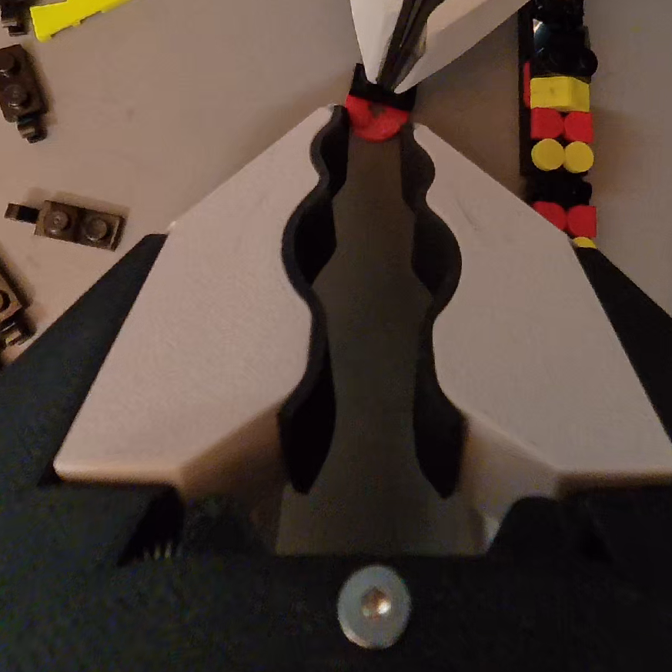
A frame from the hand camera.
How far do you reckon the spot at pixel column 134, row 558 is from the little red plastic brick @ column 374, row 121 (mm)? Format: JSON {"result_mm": 110}
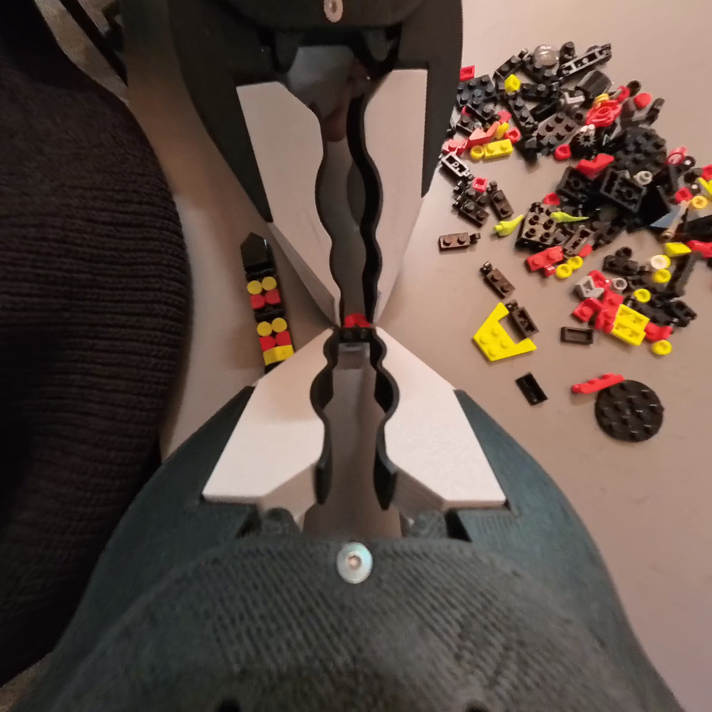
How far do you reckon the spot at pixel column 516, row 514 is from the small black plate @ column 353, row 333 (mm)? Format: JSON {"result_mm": 107}
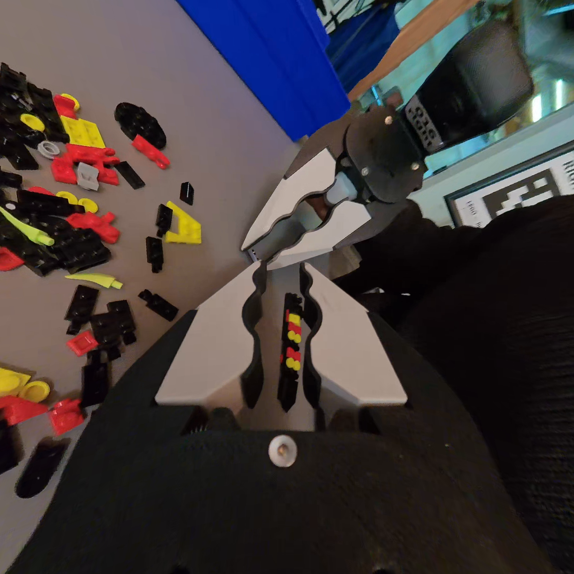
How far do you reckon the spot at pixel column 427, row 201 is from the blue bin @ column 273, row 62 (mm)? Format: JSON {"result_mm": 2853}
